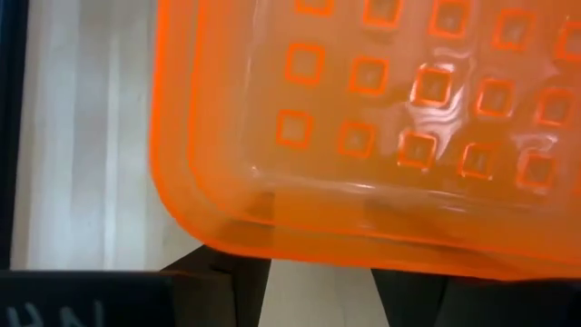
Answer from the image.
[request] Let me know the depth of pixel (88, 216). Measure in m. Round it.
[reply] about 0.22m
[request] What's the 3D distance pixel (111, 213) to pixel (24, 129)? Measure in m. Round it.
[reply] about 0.17m
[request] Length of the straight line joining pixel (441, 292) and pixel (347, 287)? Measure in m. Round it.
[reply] about 0.07m
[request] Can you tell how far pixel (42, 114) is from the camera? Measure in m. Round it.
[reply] about 0.27m
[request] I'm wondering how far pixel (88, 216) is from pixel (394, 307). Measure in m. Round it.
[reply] about 0.23m
